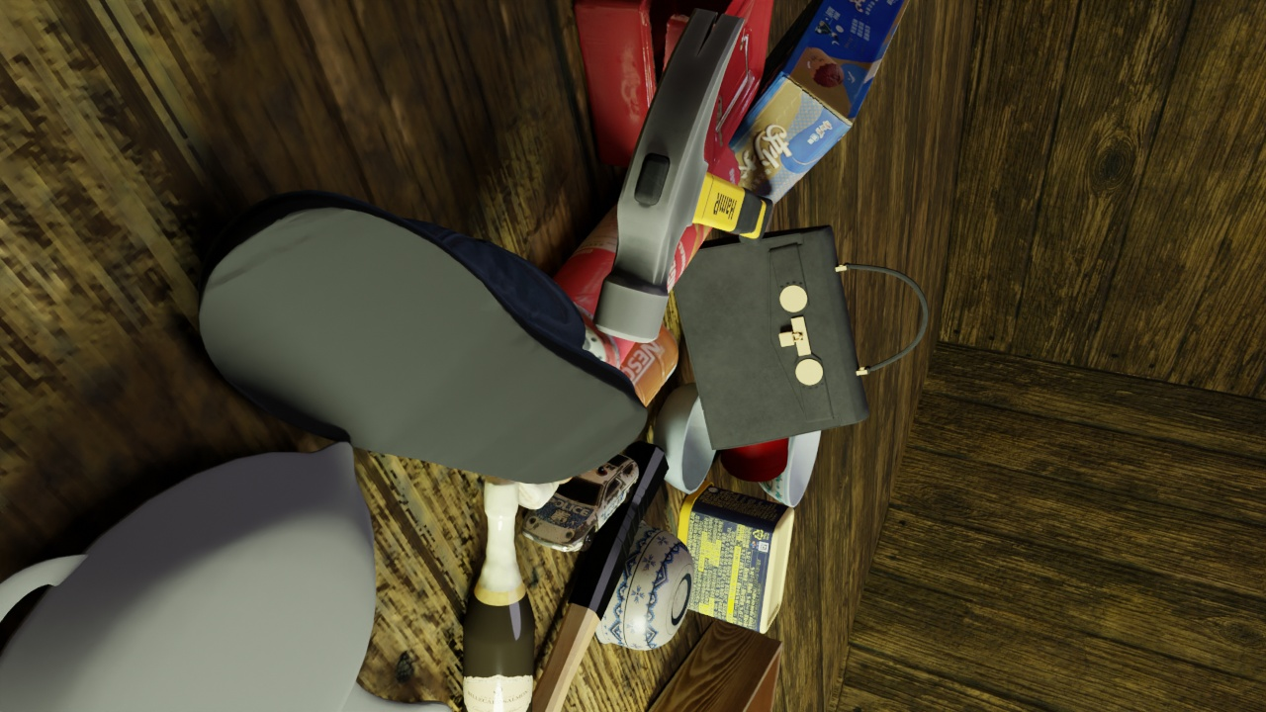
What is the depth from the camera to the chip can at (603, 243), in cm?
63.1
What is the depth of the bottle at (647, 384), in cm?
62.3
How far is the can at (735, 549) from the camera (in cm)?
97.1
